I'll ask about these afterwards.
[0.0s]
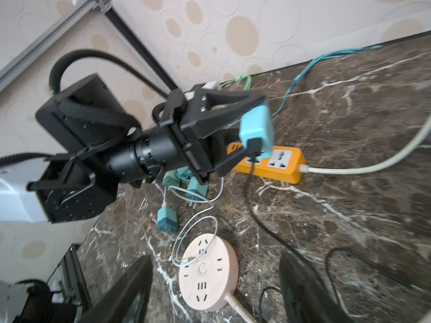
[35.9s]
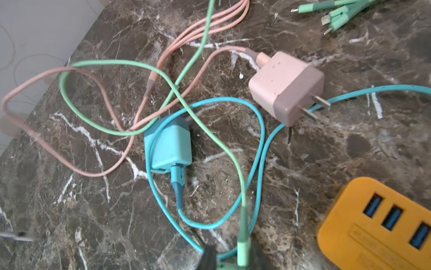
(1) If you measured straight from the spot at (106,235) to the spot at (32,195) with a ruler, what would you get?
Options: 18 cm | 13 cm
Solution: 18 cm
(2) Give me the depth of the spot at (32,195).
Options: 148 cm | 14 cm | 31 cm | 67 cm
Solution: 31 cm
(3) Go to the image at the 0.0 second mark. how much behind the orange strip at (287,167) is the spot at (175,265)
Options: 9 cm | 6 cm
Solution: 6 cm
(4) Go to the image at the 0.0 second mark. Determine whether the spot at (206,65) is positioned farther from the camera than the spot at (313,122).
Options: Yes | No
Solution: Yes
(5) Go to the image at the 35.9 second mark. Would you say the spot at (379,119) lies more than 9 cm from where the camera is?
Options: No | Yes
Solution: Yes
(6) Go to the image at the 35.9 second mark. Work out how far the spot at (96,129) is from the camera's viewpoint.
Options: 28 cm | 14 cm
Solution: 28 cm
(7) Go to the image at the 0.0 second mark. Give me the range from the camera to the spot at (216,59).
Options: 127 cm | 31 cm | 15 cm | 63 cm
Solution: 63 cm
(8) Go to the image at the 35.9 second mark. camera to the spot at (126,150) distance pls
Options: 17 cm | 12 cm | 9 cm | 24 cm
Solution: 24 cm
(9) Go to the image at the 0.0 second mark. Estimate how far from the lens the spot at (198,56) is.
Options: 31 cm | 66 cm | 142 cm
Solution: 66 cm
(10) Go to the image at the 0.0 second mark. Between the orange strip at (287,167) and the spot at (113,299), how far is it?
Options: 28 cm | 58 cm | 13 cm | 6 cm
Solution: 28 cm
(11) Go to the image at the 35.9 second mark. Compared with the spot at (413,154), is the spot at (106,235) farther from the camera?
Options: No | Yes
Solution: Yes
